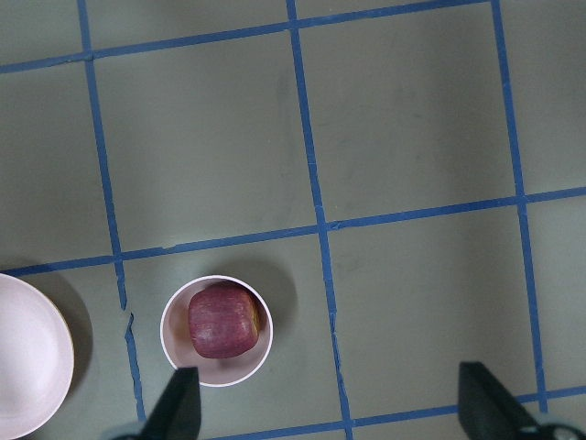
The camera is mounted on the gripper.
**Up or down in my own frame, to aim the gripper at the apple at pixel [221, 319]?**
Down.

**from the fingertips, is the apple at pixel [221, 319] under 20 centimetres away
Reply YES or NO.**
NO.

